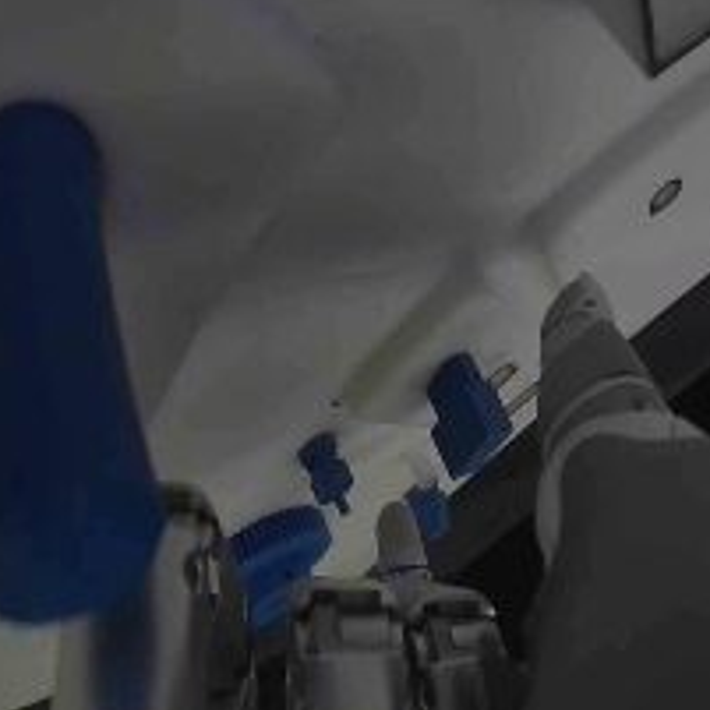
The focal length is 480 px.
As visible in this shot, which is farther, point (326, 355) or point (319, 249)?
point (326, 355)

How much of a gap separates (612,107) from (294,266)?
0.080m

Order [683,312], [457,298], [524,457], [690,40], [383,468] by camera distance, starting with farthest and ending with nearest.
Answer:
[524,457] > [683,312] > [383,468] > [457,298] > [690,40]

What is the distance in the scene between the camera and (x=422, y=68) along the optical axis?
8.0 centimetres

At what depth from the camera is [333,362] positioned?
13.6 centimetres

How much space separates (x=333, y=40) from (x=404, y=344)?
3.09 inches

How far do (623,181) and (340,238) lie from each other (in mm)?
77

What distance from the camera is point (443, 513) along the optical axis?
249 mm

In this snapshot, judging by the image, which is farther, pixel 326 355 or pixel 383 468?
pixel 383 468

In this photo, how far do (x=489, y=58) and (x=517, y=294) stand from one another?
74 millimetres

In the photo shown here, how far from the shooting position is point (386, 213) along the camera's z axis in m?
0.104

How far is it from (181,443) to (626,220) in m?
0.136

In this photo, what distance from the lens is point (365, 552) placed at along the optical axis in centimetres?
30.4

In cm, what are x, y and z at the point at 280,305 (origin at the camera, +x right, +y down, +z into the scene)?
(-1.6, -0.9, 10.9)

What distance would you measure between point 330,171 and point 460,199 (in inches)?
1.40

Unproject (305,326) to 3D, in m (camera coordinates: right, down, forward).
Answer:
(-0.012, -0.006, 0.119)

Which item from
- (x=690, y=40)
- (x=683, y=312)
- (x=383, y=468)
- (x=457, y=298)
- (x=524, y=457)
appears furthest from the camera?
(x=524, y=457)

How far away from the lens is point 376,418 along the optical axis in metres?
0.153

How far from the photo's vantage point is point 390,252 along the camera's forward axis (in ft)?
0.374

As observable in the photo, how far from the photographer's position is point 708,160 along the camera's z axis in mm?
120

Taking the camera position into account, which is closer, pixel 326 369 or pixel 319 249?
pixel 319 249

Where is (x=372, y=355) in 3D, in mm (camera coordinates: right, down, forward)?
(5, 0, 142)

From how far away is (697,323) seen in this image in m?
0.305
